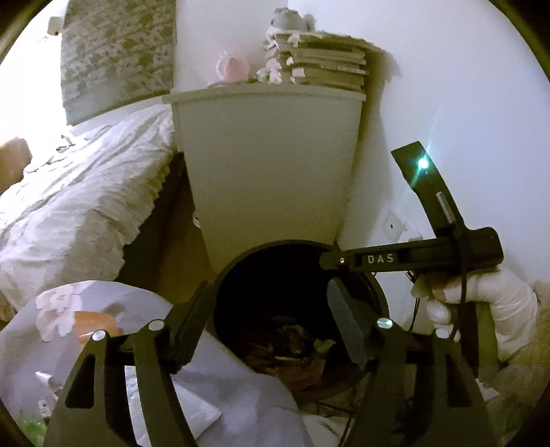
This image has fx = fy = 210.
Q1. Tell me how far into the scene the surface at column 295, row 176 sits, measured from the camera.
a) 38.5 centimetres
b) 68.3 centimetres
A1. b)

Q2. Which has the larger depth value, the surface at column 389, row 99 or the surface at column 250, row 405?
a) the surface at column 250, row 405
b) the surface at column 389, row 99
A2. b)

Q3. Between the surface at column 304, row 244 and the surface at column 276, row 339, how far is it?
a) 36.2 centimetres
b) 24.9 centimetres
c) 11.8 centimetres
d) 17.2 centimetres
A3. b)

